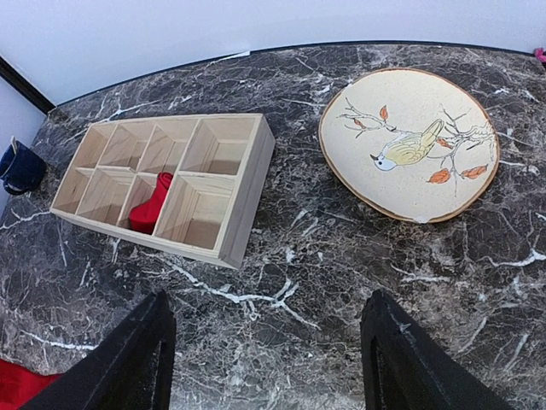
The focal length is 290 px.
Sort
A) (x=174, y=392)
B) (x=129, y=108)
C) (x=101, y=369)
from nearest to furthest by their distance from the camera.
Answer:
(x=101, y=369), (x=174, y=392), (x=129, y=108)

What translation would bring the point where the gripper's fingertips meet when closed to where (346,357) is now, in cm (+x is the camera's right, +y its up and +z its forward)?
(7.3, -10.7, 15.2)

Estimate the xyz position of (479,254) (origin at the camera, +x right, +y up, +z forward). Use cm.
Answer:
(20.9, -4.8, 22.9)

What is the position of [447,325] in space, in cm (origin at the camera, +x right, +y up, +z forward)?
(16.6, -10.8, 21.5)

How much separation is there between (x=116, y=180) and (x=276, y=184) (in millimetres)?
234

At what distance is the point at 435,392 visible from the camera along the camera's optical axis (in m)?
0.040

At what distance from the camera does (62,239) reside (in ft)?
1.318

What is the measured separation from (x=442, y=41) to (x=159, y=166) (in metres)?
0.479

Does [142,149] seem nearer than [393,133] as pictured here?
No

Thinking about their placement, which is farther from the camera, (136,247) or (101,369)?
(136,247)

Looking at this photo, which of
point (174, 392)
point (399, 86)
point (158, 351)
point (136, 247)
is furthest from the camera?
point (136, 247)

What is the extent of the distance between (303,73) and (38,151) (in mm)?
631

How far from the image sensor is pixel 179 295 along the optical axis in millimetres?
304

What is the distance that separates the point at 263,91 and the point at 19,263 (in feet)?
1.802

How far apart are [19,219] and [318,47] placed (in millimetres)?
676

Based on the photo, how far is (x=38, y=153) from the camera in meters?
0.554

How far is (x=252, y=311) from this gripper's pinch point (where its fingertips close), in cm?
20.9

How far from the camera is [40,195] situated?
0.478 metres

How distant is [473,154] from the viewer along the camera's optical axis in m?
0.256

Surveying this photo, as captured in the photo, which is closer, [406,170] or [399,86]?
[406,170]

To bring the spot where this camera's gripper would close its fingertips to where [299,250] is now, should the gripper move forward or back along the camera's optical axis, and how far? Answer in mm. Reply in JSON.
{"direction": "forward", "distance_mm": 207}

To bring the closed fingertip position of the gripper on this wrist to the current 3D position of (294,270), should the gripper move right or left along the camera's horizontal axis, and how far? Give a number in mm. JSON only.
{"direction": "right", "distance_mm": 28}

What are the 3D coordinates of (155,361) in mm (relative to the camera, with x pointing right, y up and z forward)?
(-30, -43, 69)

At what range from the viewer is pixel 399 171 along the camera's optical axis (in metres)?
0.278

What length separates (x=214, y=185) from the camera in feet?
1.009

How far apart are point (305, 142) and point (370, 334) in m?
0.285

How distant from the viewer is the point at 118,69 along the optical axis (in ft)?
1.772
